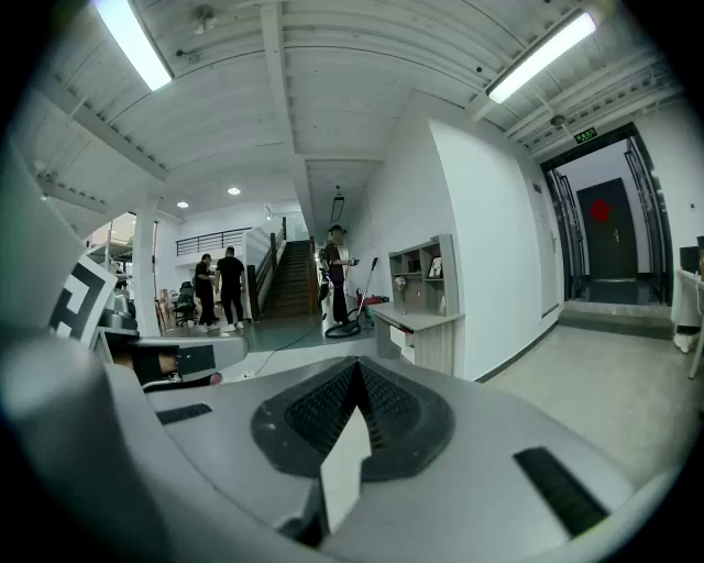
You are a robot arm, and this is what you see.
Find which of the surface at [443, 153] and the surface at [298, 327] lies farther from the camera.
The more distant is the surface at [298, 327].
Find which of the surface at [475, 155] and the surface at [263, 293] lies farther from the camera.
The more distant is the surface at [263, 293].
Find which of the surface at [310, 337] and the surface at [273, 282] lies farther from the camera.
The more distant is the surface at [273, 282].
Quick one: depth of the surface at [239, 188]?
Depth: 2.50 meters.
